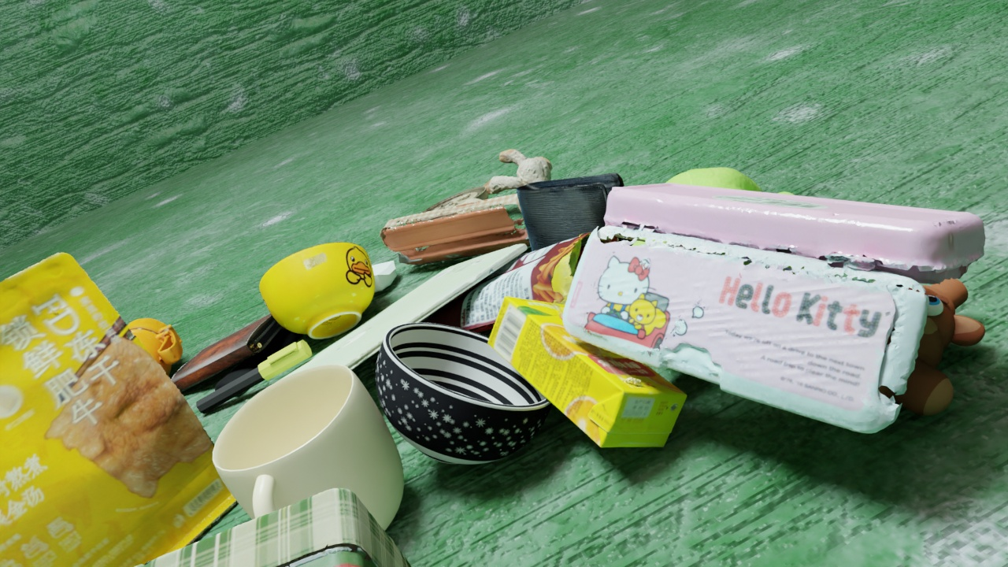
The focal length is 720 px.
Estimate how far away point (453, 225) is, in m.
0.777
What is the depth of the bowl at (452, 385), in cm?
48.8
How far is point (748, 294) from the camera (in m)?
0.359
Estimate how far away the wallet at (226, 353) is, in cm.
77.3
